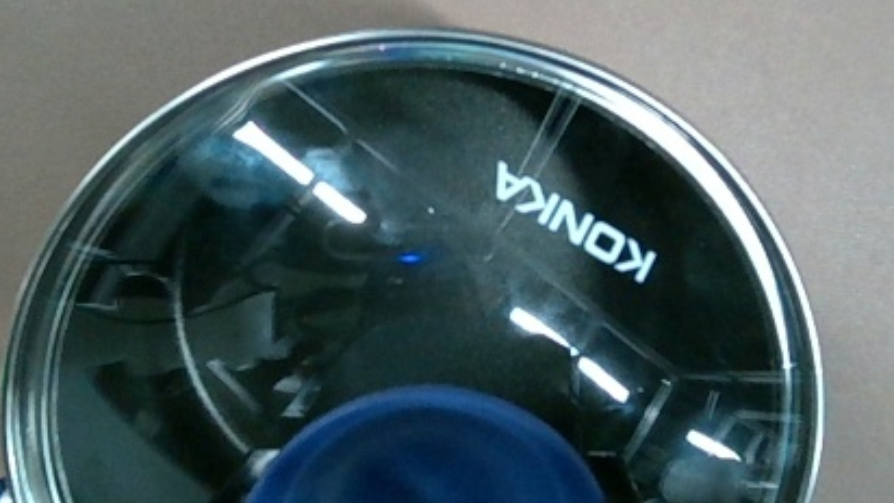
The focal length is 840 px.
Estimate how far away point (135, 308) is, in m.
0.172
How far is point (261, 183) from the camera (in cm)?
16.9
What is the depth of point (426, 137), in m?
0.170
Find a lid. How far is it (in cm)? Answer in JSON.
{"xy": [365, 211], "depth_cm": 17.3}
